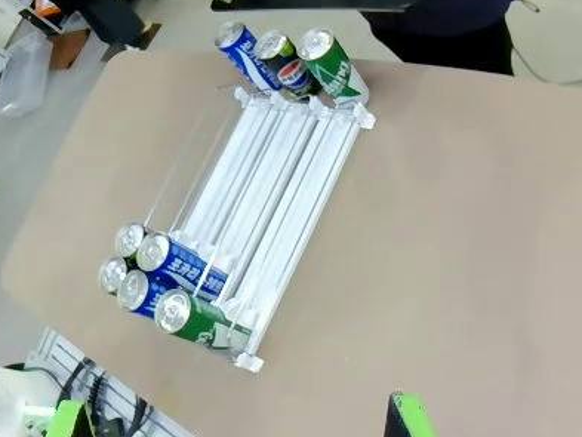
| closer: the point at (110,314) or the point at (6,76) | the point at (110,314) |
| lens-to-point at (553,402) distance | 49.4 cm |
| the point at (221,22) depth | 247.4 cm |
